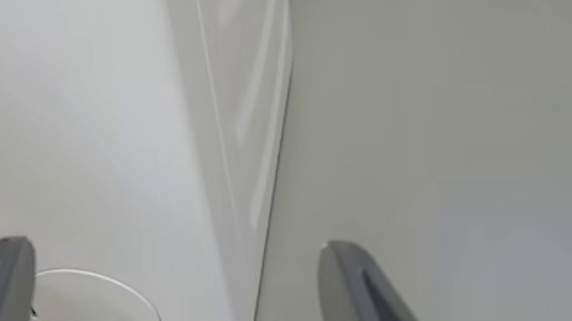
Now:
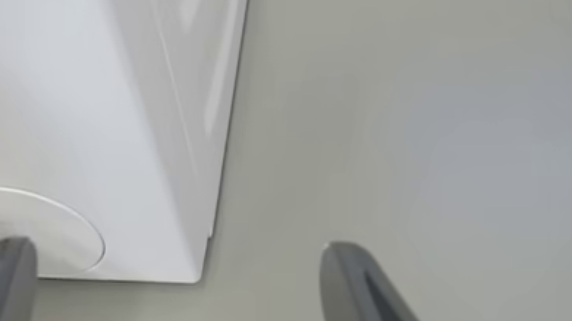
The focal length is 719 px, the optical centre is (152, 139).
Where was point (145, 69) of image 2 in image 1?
[210, 172]
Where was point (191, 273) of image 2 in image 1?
out of view
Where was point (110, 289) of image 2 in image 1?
out of view
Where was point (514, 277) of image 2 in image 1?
out of view
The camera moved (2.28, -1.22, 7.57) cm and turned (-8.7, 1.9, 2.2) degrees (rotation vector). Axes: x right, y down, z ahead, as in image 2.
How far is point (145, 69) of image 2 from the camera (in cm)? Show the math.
Same point in image 1: (210, 172)
Lens distortion: small
Corrected for the turn = (210, 172) rotated by (8.7, -1.9, -2.2) degrees = (185, 61)
Parallax in x = 185 − 145 = 40 px
Pixels from centre = 185 − 152 = 33 px
Depth = (focal length × move right − pixels from centre × move ahead) / parallax = (719 × 2.28 − 33 × 7.57) / 40 = (1639.32 − 249.81) / 40 = 1389.51 / 40 = 34.7 cm
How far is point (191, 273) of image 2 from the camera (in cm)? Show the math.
Same point in image 1: out of view, so can't triangulate
Estimated depth ≈ 46.1 cm
